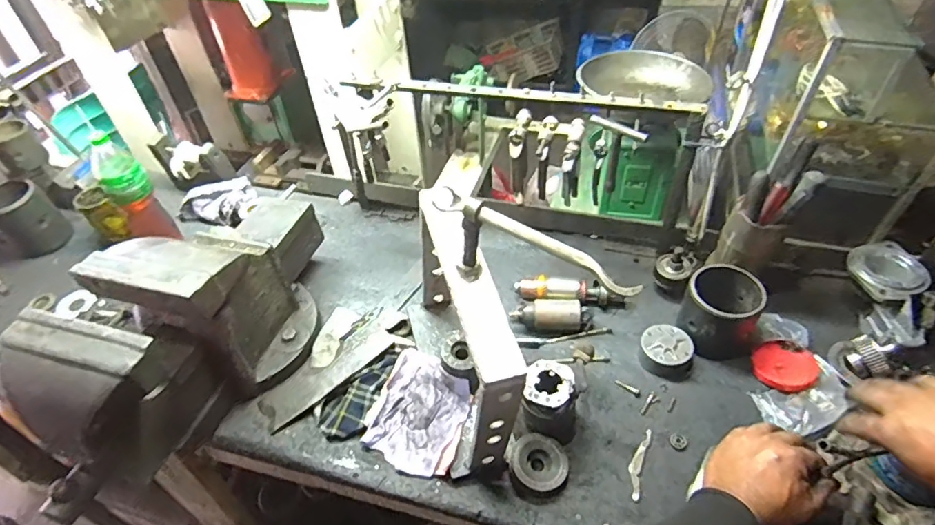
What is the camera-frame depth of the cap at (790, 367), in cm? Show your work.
Edges: (751, 367), (821, 367)
Real size parallel to the image plane ≈ 10.9 cm
Size in the image = 821 − 751 = 70 px
Focal length ≈ 520 px
Distance from the camera = focal length × real size ÷ size in the image = 520 × 10.9 ÷ 70 = 81.0 cm
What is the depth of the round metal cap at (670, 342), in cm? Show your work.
Edges: (640, 344), (694, 345)
Real size parallel to the image plane ≈ 8.8 cm
Size in the image = √((694 − 640)² + (345 − 344)²) = 54 px
Distance from the camera = focal length × real size ÷ size in the image = 520 × 8.8 ÷ 54 = 84.7 cm
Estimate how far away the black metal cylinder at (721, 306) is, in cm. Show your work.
Edges: (736, 266), (706, 358)
Real size parallel to the image plane ≈ 15.5 cm
Size in the image = √((736 − 706)² + (358 − 266)²) = 97 px
Distance from the camera = focal length × real size ÷ size in the image = 520 × 15.5 ÷ 97 = 83.1 cm
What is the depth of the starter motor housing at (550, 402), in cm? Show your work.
Edges: (553, 359), (548, 437)
Real size parallel to the image plane ≈ 11.2 cm
Size in the image = √((553 − 548)² + (437 − 359)²) = 78 px
Distance from the camera = focal length × real size ÷ size in the image = 520 × 11.2 ÷ 78 = 74.7 cm
